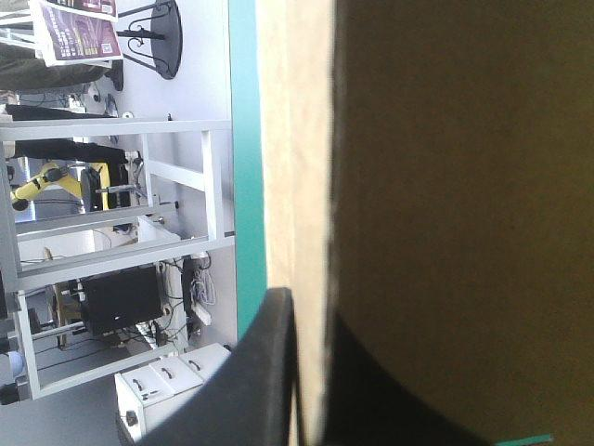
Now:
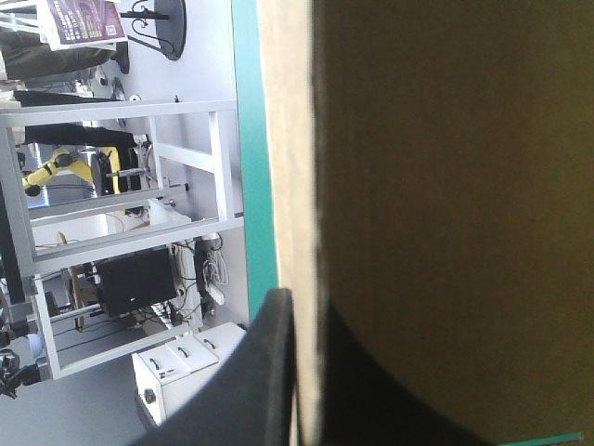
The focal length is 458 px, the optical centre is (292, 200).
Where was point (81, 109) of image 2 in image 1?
[73, 124]
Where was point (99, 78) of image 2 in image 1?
[93, 94]
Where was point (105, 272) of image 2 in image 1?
[90, 289]
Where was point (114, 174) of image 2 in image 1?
[104, 190]
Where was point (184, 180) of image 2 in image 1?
[174, 198]
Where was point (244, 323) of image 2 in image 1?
[230, 344]
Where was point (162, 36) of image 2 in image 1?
[158, 55]
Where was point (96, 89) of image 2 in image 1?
[88, 105]
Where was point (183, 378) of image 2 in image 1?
[166, 400]
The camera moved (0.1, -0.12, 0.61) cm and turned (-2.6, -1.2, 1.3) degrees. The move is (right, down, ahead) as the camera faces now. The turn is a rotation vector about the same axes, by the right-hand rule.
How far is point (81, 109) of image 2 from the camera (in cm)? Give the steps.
Match in image 1: (73, 124)
Lens distortion: small
With the camera's turn undone = (73, 124) rotated by (2.6, 1.2, -1.3) degrees = (81, 108)
Shift in y = 108 − 109 = -1 px, too small to triangulate
Depth by eye ≈ 169.1 cm
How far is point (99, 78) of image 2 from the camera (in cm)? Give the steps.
Match in image 1: (93, 94)
Lens distortion: small
With the camera's turn undone = (93, 94) rotated by (2.6, 1.2, -1.3) degrees = (100, 77)
Shift in x = 100 − 99 = 1 px, too small to triangulate
Depth by eye ≈ 372.0 cm
